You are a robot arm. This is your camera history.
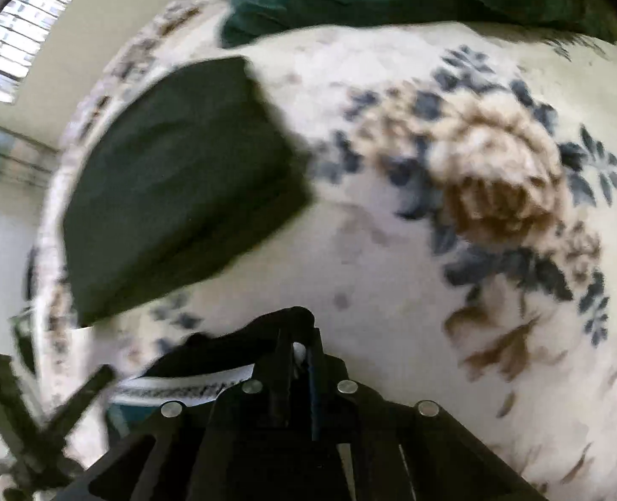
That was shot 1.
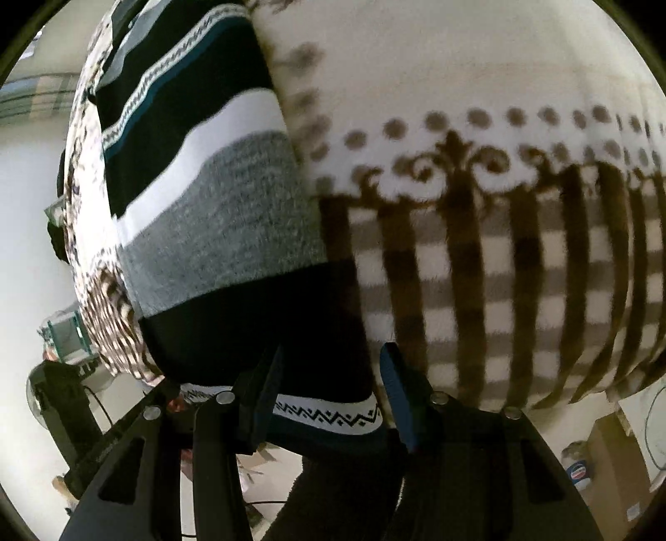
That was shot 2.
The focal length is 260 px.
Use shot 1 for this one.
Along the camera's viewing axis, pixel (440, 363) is 0.103 metres out.
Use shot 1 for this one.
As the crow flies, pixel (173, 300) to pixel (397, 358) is 0.153 metres.
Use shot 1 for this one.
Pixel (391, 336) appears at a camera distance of 0.115 metres.
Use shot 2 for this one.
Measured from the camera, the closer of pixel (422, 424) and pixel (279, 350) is pixel (422, 424).
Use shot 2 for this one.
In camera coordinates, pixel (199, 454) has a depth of 0.047 metres.
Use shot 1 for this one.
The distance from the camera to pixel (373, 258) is 0.127 metres.
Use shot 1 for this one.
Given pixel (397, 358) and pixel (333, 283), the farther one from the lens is pixel (333, 283).
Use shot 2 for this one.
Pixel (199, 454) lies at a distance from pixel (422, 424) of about 0.064 metres.
